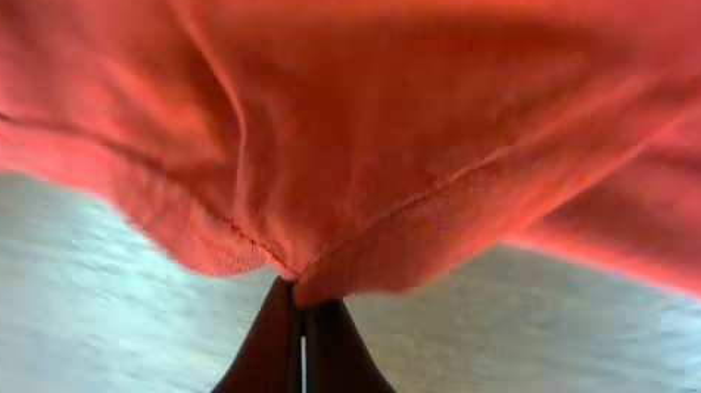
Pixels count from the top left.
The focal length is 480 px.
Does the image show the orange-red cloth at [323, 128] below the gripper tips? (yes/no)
No.
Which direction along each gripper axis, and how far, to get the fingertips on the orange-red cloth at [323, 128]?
Right: 0.004 meters, up: 0.022 meters and forward: 0.032 meters.
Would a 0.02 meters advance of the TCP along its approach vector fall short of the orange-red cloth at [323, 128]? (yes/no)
Yes.
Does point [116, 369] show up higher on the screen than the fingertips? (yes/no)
No.
